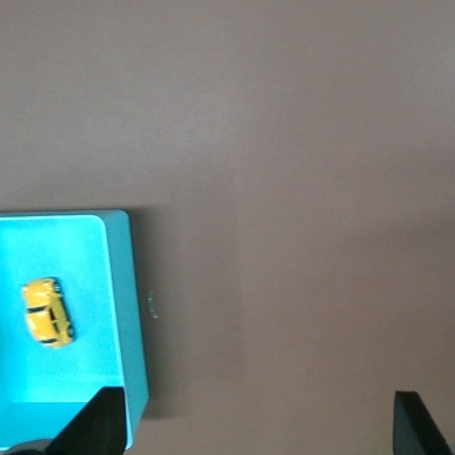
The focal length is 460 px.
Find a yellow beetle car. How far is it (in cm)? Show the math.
Position in the image: (46, 313)
Edge pixels: (36, 280), (56, 347)
Span in pixels = √((56 − 36)² + (347 − 280)²) = 70 px
True span ≈ 10.2 cm
Distance from the camera = focal length × true span ÷ span in pixels = 460 × 10.2 ÷ 70 = 67.0 cm
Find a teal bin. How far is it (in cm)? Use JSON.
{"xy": [132, 310], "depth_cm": 63.6}
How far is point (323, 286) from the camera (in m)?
0.657
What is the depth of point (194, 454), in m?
0.724
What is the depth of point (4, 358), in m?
0.679
